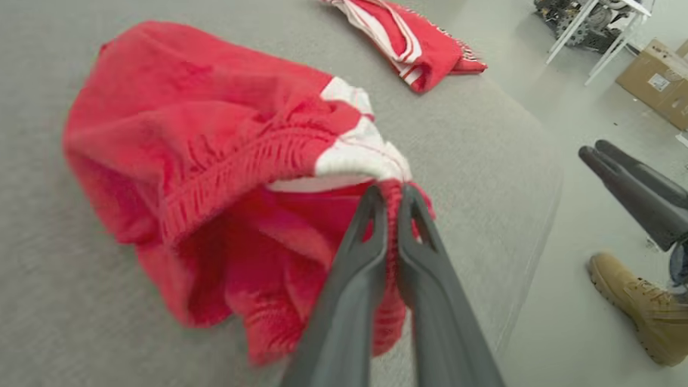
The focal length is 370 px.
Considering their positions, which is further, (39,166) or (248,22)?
(248,22)

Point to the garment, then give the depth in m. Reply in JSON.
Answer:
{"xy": [213, 165], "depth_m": 0.119}

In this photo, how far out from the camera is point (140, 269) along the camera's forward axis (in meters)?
0.187

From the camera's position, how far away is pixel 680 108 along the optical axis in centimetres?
216.6

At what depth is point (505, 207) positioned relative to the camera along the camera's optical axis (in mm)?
356

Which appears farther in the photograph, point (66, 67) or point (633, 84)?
point (633, 84)

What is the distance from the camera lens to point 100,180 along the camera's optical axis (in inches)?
6.76

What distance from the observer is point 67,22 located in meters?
0.280

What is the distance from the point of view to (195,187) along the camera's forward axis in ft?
0.389

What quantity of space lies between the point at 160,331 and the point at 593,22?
3332 millimetres

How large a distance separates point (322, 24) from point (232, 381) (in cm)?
38.0

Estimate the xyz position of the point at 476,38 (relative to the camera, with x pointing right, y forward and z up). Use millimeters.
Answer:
(763, 2021, 895)

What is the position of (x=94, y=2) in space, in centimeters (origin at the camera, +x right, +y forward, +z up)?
(-20.6, 30.9, 15.8)

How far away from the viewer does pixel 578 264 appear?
900mm

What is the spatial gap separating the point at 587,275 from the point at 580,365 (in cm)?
26.8

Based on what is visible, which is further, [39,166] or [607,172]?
[607,172]

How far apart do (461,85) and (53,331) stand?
461 millimetres

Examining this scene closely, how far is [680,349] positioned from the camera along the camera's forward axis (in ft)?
2.390
